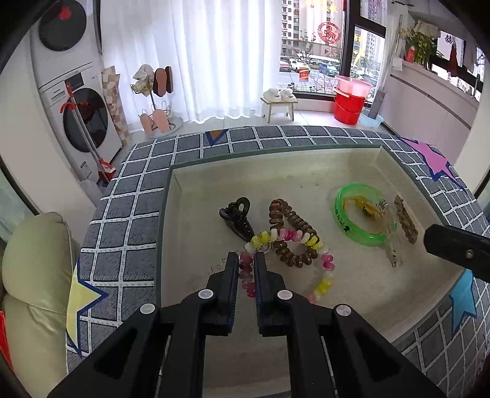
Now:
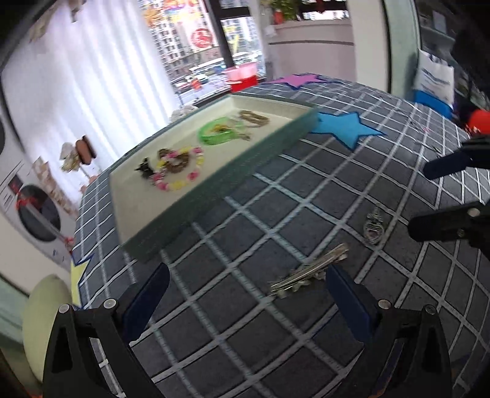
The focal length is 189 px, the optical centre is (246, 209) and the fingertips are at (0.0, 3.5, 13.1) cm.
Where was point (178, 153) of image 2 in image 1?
[303, 238]
